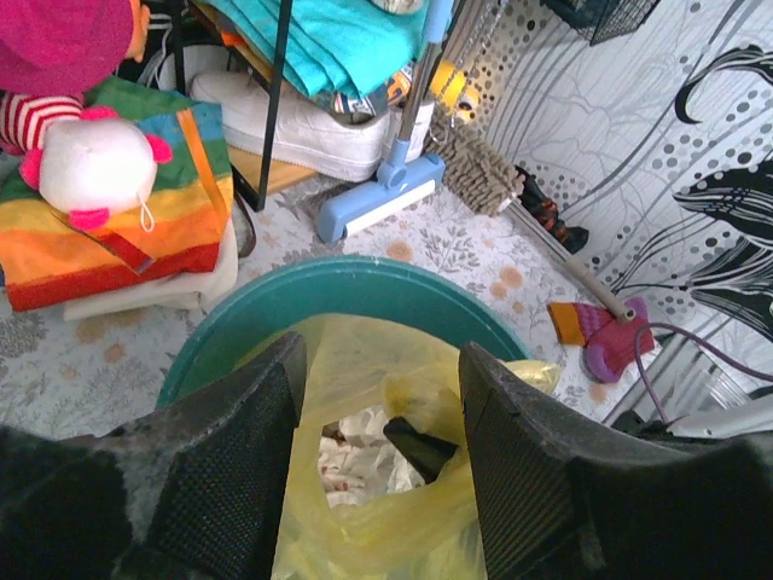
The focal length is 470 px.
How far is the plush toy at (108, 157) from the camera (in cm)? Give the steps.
Actual size ≈ 13.2 cm
Endpoints: (70, 223), (130, 122)
Apparent size = √((130 − 70)² + (223 − 122)²) = 117 px
Distance = focal length × actual size ÷ apparent size = 470 × 13.2 ÷ 117 = 53.0 cm
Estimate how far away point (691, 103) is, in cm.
64.3
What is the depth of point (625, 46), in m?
0.673
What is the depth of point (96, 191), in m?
0.506
